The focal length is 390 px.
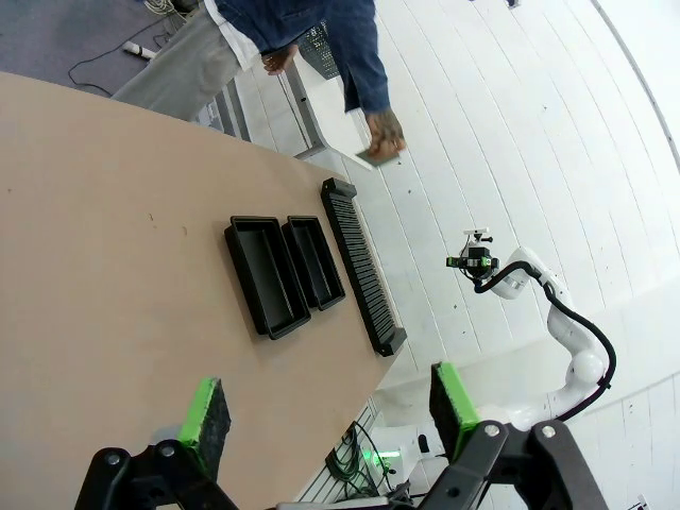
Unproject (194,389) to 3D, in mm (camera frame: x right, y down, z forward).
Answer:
(-165, 148, 403)

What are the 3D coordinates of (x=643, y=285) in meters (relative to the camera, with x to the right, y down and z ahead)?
(1.648, 0.138, 1.617)

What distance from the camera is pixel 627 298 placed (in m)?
1.653

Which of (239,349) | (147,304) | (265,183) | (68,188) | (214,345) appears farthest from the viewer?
(265,183)

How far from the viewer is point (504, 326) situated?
195.3 centimetres

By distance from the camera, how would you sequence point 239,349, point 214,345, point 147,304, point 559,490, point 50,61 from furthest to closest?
point 50,61 → point 239,349 → point 214,345 → point 147,304 → point 559,490

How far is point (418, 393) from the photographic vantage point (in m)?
2.151

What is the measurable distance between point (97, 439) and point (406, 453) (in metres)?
0.916

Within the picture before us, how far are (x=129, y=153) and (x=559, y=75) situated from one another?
7.266 feet

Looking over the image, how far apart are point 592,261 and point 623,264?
19.1 centimetres

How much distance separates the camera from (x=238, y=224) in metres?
0.559

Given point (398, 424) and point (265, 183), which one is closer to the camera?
point (265, 183)

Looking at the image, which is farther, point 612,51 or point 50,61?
point 612,51

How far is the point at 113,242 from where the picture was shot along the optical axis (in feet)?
1.200

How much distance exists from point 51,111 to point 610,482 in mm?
2800

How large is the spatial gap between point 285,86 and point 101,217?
2346 millimetres

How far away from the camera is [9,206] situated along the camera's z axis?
0.253m

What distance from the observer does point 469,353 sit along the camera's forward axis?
2.031m

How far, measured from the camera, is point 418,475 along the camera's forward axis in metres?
2.186

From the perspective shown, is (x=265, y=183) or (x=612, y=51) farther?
(x=612, y=51)

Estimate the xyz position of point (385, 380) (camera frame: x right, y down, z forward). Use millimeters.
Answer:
(275, 726, 2220)

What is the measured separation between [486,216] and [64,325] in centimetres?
201.2

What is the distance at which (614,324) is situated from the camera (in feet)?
5.475
